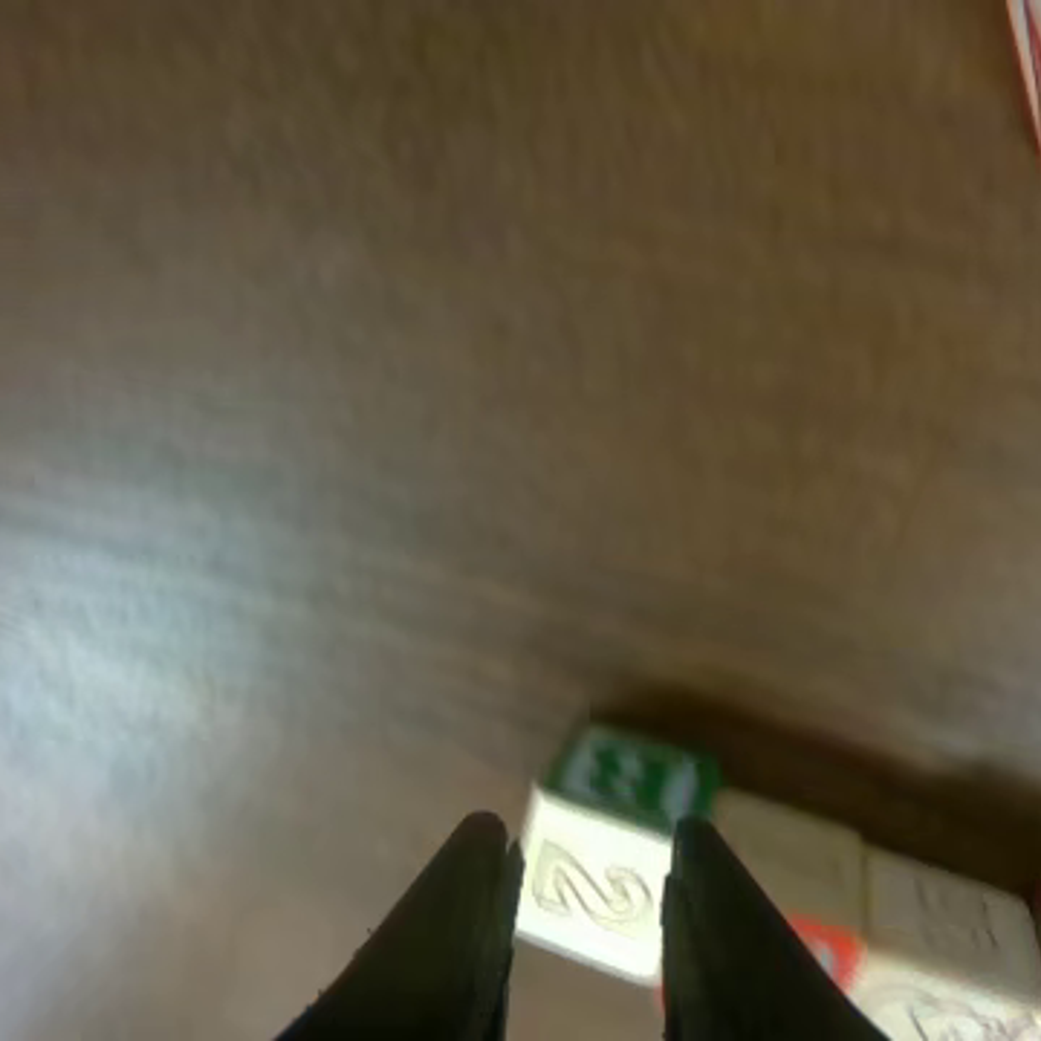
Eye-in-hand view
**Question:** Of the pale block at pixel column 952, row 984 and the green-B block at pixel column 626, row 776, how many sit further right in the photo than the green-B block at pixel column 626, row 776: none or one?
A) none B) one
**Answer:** B

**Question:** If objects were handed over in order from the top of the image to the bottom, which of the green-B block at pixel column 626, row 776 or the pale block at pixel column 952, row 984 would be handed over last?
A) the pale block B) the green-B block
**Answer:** A

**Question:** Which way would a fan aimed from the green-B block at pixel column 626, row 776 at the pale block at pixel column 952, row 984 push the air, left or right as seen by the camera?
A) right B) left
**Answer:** A

